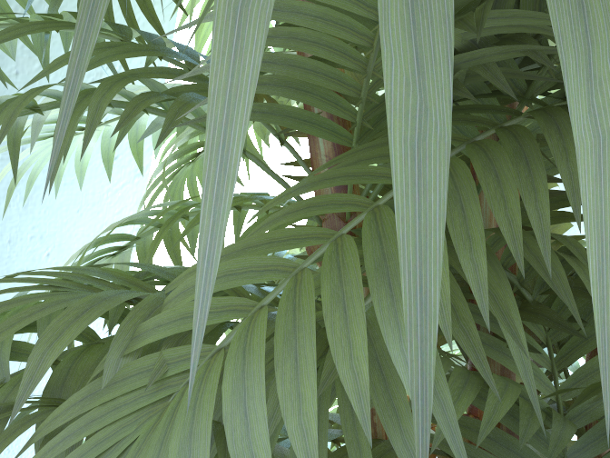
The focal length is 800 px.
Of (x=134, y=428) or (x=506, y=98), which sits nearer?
(x=134, y=428)

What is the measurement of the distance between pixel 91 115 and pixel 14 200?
106cm

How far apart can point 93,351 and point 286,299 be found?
147 mm

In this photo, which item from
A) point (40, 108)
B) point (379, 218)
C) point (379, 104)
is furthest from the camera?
point (40, 108)

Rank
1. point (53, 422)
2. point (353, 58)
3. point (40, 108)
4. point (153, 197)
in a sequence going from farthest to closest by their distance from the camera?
point (153, 197)
point (40, 108)
point (353, 58)
point (53, 422)

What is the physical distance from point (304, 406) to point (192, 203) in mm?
314

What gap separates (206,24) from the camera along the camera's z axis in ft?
2.81

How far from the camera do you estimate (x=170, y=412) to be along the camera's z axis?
29cm

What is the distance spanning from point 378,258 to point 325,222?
172 mm

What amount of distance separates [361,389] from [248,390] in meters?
0.04

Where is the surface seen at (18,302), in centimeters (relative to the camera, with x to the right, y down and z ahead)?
(-12, 3, 33)

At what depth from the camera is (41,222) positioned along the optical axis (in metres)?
1.42

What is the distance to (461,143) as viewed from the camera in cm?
39

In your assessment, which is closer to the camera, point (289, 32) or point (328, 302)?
point (328, 302)

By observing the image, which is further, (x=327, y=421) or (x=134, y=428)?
(x=327, y=421)

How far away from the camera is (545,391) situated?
1.51 feet

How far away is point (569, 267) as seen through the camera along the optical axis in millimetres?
465

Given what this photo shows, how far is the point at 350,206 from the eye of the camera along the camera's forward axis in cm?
35

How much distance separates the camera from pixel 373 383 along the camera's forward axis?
330mm

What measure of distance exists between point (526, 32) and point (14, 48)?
15.9 inches

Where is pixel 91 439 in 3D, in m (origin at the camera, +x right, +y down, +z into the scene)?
(-0.08, 0.08, 0.29)

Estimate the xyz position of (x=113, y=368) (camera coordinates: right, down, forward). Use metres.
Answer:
(-0.08, 0.05, 0.31)

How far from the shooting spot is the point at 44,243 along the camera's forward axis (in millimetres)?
1457
